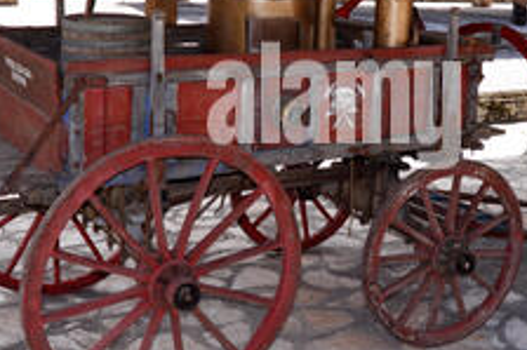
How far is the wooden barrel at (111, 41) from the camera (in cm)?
343.6
